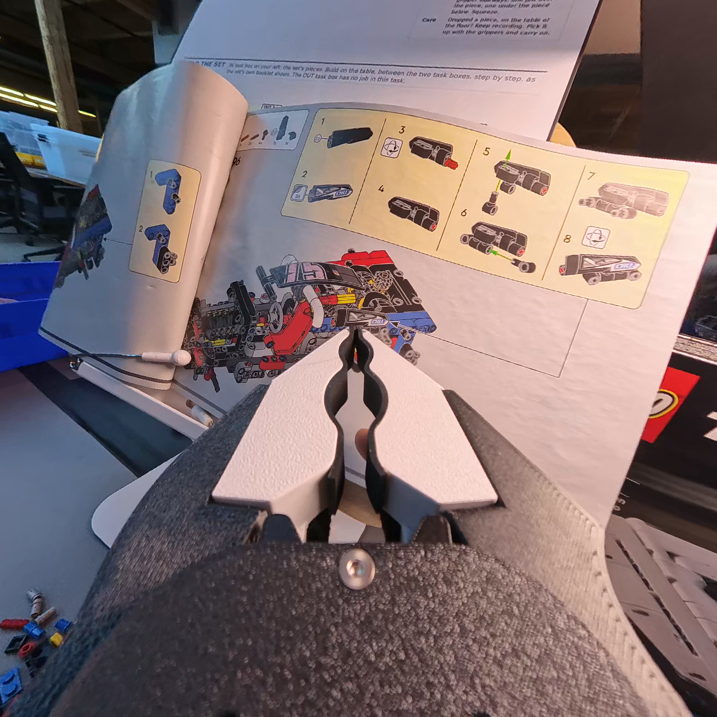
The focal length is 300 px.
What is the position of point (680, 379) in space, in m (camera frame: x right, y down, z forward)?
(0.157, 0.010, 0.146)

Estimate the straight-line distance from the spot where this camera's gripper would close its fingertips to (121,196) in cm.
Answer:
18.6

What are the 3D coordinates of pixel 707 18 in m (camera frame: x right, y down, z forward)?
(0.150, -0.146, 0.129)

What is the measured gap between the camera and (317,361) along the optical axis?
4.23 inches

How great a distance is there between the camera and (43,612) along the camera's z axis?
8.39 inches

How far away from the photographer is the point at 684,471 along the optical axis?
0.15m

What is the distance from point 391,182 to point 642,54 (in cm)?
13.2

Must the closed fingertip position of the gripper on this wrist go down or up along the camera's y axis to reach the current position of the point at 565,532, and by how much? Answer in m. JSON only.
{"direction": "down", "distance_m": 0.048}

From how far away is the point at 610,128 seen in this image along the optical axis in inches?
142.68

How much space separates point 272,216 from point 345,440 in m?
0.14

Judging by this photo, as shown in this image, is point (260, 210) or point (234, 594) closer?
point (234, 594)

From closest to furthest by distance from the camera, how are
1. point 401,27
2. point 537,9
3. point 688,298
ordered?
point 688,298, point 537,9, point 401,27

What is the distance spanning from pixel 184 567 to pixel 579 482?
0.15 metres

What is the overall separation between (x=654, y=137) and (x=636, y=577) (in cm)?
26.4

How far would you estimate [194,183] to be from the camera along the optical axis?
181 millimetres

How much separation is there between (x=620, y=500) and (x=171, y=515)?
222mm

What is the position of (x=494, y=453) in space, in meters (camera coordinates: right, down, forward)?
(0.034, 0.023, 0.074)

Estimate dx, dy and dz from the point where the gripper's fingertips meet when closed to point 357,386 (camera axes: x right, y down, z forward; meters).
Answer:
(-0.001, 0.029, 0.003)

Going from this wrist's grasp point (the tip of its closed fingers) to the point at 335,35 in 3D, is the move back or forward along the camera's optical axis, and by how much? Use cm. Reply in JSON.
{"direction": "forward", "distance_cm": 4.4}

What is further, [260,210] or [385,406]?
[260,210]

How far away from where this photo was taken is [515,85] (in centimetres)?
15.7

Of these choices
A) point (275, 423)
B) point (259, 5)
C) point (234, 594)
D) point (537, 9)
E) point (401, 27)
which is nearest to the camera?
point (234, 594)

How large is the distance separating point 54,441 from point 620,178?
1.780 ft

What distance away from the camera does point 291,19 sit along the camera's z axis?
21.1 cm

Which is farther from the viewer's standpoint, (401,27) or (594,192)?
(401,27)

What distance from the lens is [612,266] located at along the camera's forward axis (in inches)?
5.28

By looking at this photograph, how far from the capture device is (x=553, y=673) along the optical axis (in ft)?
0.13
